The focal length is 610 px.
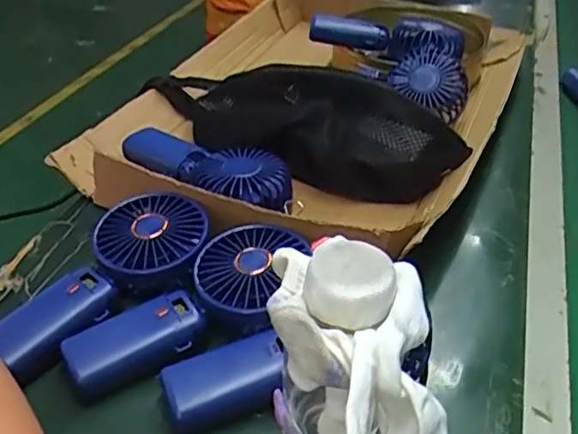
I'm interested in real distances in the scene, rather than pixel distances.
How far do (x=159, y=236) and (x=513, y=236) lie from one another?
0.968 ft

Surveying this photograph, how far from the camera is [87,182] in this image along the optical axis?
1.804 ft

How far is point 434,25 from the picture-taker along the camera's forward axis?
0.673 meters

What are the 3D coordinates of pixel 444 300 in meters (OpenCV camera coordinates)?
(0.128, 0.069, 0.499)

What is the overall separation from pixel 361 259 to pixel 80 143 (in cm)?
36.9

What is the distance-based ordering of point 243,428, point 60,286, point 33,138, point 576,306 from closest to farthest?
point 243,428 < point 60,286 < point 576,306 < point 33,138

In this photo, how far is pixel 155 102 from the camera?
2.176 ft

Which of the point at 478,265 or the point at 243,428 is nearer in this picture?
the point at 243,428

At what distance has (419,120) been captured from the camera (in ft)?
1.771

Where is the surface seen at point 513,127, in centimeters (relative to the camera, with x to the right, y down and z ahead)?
(25.1, -10.0, 67.7)

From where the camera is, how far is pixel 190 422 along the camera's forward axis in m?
0.370

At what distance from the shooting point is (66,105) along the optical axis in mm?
1994

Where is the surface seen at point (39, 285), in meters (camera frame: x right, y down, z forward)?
(-0.194, 0.053, 0.471)

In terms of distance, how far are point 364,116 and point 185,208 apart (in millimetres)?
190

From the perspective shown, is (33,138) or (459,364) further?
(33,138)

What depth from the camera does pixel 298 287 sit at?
30.3cm

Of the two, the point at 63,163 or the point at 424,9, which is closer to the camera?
the point at 63,163

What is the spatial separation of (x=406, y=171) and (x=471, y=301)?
13.3 centimetres

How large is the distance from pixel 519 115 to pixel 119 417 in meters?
0.547

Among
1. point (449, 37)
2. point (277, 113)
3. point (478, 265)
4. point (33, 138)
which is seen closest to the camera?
point (478, 265)

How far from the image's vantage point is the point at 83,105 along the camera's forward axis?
1.964 metres

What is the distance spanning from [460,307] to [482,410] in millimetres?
104

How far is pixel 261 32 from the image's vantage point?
828 millimetres
